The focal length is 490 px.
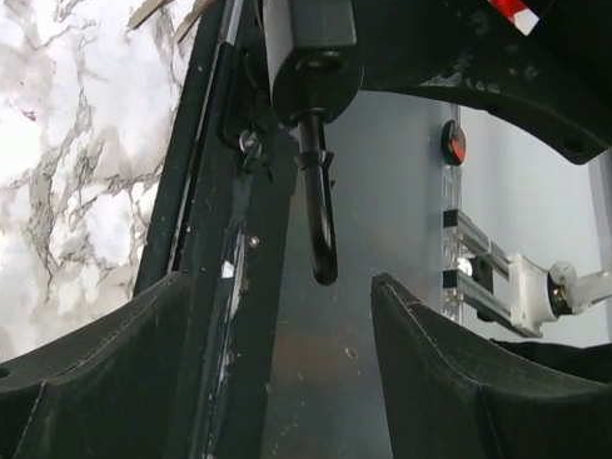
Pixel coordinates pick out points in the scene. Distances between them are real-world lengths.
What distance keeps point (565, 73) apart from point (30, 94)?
32.6 centimetres

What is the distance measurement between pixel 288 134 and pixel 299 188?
0.06 meters

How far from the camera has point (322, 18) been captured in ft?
0.38

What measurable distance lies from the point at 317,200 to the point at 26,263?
25.0 centimetres

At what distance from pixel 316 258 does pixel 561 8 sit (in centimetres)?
11.5

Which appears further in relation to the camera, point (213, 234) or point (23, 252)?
point (213, 234)

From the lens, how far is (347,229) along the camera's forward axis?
613 millimetres

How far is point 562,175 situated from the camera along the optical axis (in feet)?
7.54

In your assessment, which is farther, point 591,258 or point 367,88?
point 591,258

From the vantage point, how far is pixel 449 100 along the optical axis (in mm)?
179

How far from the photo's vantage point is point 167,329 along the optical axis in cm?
12.0

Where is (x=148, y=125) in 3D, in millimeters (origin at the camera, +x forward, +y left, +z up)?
(404, 131, 86)

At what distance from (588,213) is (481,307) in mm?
1633

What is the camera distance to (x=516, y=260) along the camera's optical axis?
1038 mm

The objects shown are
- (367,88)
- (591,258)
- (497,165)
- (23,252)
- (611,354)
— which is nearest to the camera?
(367,88)

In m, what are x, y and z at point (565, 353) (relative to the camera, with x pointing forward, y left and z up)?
(1.057, -0.558, -0.267)

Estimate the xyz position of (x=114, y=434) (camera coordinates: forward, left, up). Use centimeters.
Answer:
(8.7, 3.4, -3.7)

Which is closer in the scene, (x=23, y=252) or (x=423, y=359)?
(x=423, y=359)

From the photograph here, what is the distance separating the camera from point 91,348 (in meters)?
0.09

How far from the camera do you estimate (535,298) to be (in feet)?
3.30

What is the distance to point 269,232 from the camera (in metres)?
0.50

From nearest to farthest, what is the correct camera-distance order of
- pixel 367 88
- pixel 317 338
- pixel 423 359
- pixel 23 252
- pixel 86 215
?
pixel 423 359 → pixel 367 88 → pixel 23 252 → pixel 86 215 → pixel 317 338

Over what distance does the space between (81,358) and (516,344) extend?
117.8 cm
